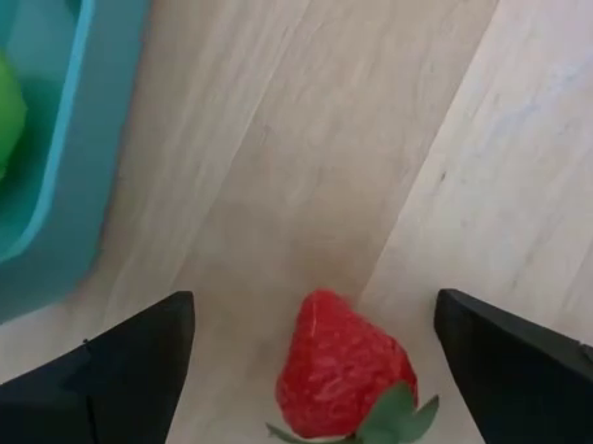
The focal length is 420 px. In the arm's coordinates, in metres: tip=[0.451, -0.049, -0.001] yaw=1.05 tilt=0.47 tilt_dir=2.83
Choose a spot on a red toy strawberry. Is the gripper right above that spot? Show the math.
Red toy strawberry: at (346, 384)
Spot straight below the gripper: (316, 307)
Offset right in the picture ≈ 0.006 m
Offset up in the picture ≈ -0.015 m
Picture right, in the arm's axes = (cos(yaw), sin(yaw)) = (cos(1.05), sin(1.05)) = (0.498, 0.867)
Picture up, in the arm's axes = (-sin(yaw), cos(yaw)) = (-0.867, 0.498)
Move = offset right × picture right + offset up × picture up = 0.006 × (0.498, 0.867) + (-0.015) × (-0.867, 0.498) = (0.016, -0.002) m
Target = tip + move = (0.451, -0.049) + (0.016, -0.002) = (0.467, -0.051) m
Distance to move = √(0.016² + (-0.002)²) = 0.016 m
Lined up (within 0.02 m)? 0.016 < 0.02, so yes
